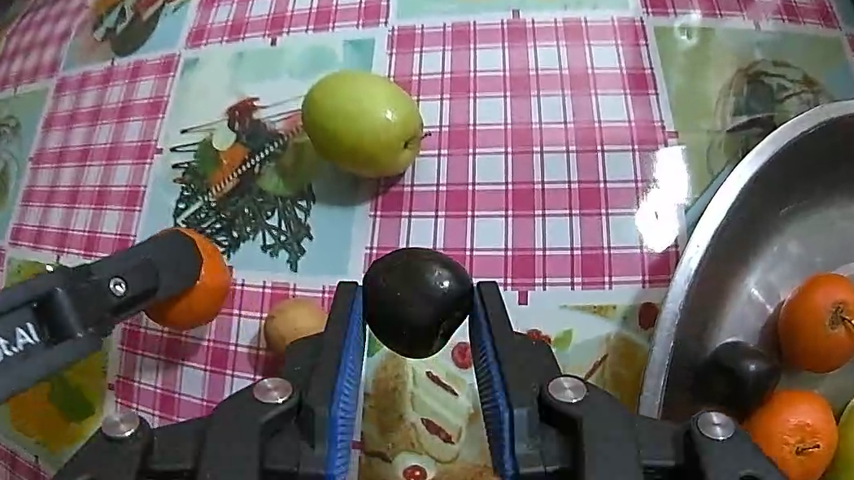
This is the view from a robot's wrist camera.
Would the dark plum make it through a 1 centimetre-wide passage?
Options: No | Yes
No
Give me the depth of the green apple.
Options: 17.6 centimetres | 29.4 centimetres
17.6 centimetres
Find the real distance, not the image one, between the tablecloth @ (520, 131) and the dark plum @ (416, 312).
Options: 33.8 centimetres | 19.3 centimetres | 11.1 centimetres | 59.2 centimetres
11.1 centimetres
